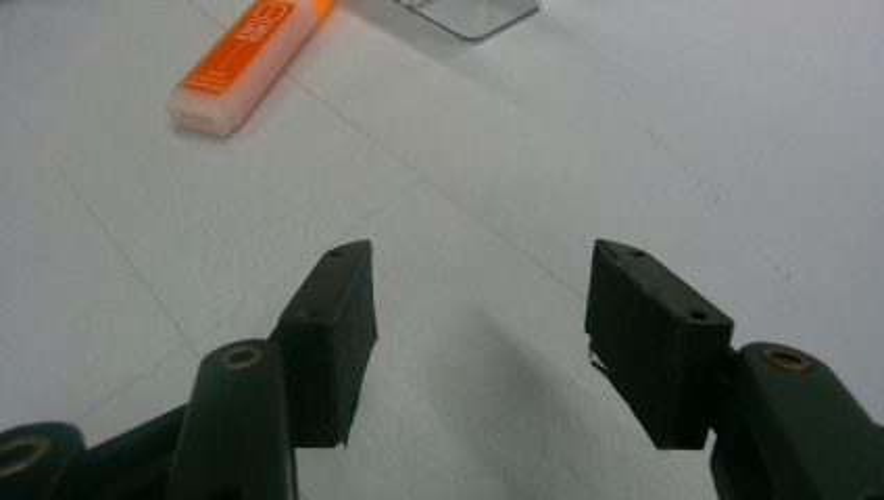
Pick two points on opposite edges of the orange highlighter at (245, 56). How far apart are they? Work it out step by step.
Actual size ≈ 2.6 cm
Edges: (220, 37), (274, 79)
Size in the image = sqrt((274 - 220)^2 + (79 - 37)^2) = 68 px
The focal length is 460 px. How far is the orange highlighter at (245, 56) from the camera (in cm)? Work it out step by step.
Distance from the camera = focal length * actual size / size in the image = 460 * 2.6 / 68 = 17.6 cm
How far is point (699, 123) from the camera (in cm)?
19.3
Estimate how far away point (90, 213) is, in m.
0.152
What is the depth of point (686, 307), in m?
0.071
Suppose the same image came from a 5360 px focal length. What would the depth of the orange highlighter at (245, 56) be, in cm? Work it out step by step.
Distance from the camera = focal length * actual size / size in the image = 5360 * 2.6 / 68 = 204.9 cm
